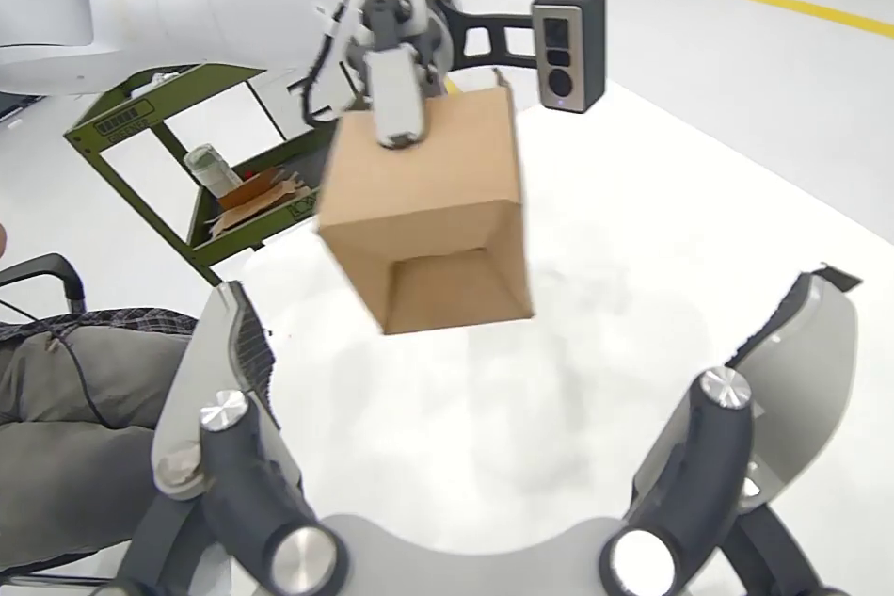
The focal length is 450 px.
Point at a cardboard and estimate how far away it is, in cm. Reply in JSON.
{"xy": [422, 225], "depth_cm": 17.5}
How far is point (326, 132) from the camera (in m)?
1.176
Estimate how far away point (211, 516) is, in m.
0.063
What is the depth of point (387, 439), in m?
0.382
